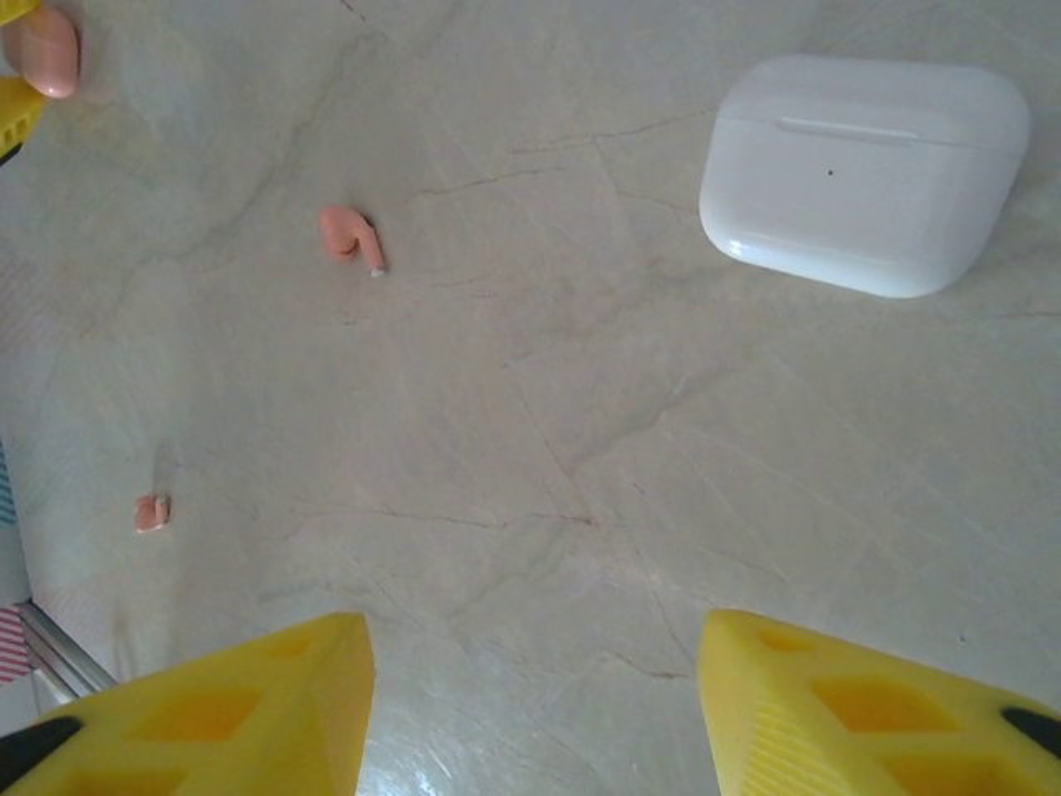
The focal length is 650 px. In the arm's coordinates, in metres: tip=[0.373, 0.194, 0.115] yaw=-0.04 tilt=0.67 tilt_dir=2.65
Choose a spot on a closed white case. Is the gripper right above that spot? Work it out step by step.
Closed white case: pixel (862, 174)
Spot straight below the gripper: (753, 470)
Offset right in the picture ≈ 0.026 m
Offset up in the picture ≈ 0.071 m
Picture right, in the arm's axes = (cos(yaw), sin(yaw)) = (cos(-0.04), sin(-0.04)) = (0.999, -0.040)
Picture up, in the arm's axes = (-sin(yaw), cos(yaw)) = (0.040, 0.999)
Move = offset right * picture right + offset up * picture up = 0.026 * (0.999, -0.040) + 0.071 * (0.040, 0.999) = (0.029, 0.070) m
Target = tip + move = (0.373, 0.194) + (0.029, 0.070) = (0.402, 0.264) m
Distance to move = sqrt(0.029^2 + 0.070^2) = 0.076 m
Lined up (within 0.02 m)? 0.076 >= 0.02, so no
